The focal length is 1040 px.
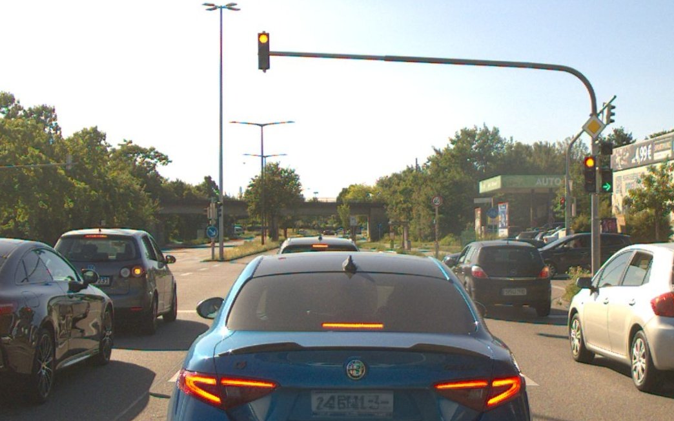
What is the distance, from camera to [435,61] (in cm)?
2479

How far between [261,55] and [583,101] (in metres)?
7.72

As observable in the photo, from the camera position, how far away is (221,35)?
203 feet

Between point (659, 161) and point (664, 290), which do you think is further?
point (659, 161)

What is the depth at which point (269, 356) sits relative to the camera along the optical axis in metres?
4.58

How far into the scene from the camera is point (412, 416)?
4539 mm

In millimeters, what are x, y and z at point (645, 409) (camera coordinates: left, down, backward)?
(-2857, 1750, -9566)

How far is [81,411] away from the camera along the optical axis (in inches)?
354

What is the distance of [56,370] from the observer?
9.80 metres

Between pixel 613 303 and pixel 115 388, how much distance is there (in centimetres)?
566

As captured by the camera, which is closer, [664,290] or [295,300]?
[295,300]

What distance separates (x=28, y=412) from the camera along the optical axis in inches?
352

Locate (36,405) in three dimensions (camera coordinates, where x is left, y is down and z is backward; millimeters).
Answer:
(2692, 1661, -9347)

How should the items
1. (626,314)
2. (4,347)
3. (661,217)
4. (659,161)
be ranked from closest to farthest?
(4,347) < (626,314) < (661,217) < (659,161)

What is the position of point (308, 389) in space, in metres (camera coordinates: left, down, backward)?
(0.13, 0.75, -4.59)

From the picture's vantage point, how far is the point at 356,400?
4.55m

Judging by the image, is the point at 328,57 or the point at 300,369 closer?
the point at 300,369

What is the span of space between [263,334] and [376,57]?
2044cm

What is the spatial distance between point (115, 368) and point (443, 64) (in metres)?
14.4

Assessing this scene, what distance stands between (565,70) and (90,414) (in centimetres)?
1835

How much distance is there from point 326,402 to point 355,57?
67.7 ft

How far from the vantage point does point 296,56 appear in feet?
81.4

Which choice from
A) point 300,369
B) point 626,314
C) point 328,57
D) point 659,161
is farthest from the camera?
point 659,161
